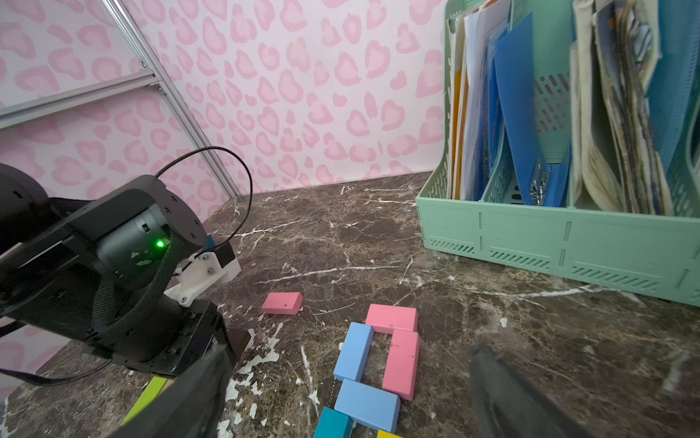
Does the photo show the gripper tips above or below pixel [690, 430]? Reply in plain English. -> In the photo, the gripper tips are above pixel [690, 430].
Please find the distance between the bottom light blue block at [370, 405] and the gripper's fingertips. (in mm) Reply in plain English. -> Distance from the fingertips to the bottom light blue block at [370, 405]: 188 mm.
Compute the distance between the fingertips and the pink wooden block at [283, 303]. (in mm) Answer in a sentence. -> The separation between the fingertips and the pink wooden block at [283, 303] measures 312 mm.
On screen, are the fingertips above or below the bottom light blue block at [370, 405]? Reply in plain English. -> In the image, the fingertips are above the bottom light blue block at [370, 405].
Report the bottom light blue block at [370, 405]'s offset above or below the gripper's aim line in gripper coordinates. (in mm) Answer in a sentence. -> In the gripper's frame, the vertical correction needed to align with the bottom light blue block at [370, 405] is 170 mm down.
